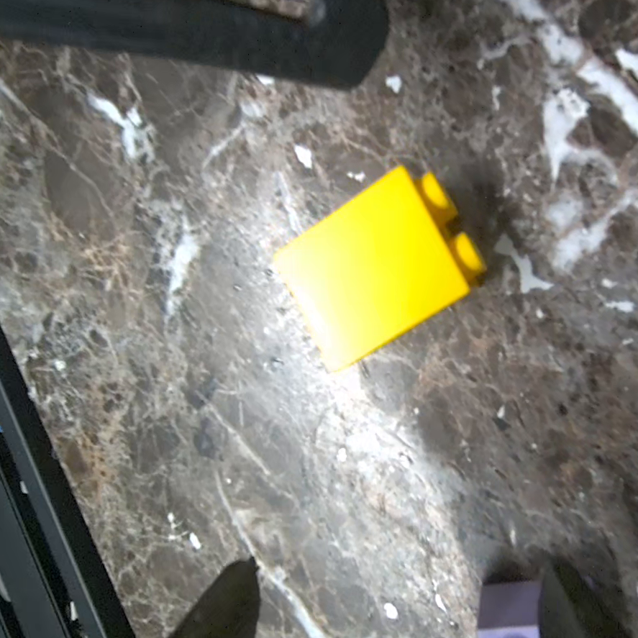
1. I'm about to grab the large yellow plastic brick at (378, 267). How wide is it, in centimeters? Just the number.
4.3
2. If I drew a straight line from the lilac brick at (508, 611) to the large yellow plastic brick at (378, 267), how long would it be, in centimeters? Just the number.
9.5
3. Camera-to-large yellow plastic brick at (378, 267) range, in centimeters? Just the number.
11.4
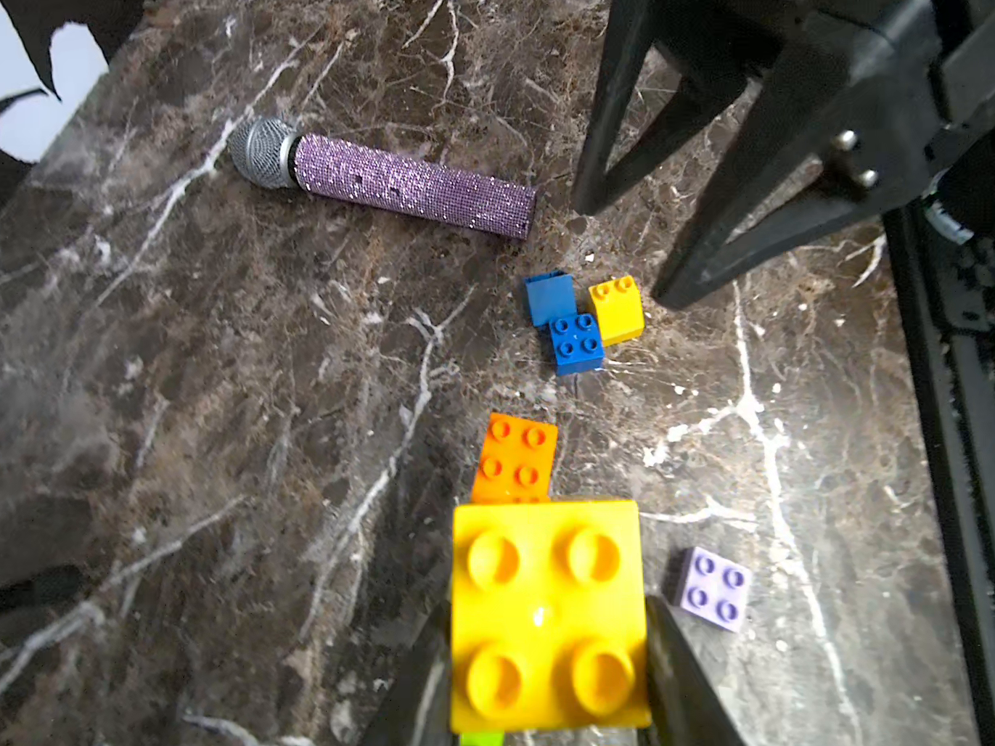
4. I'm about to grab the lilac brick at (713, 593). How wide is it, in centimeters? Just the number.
3.6
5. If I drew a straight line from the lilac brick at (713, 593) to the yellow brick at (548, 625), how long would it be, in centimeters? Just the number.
22.5
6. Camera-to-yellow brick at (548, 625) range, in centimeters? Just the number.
7.9
